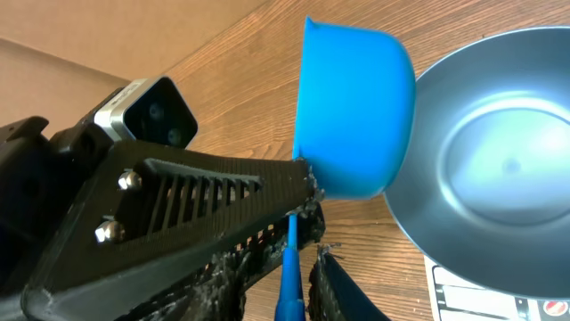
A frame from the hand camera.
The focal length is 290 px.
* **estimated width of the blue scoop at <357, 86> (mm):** 44
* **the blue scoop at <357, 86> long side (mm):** 68
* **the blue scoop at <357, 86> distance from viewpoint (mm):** 105
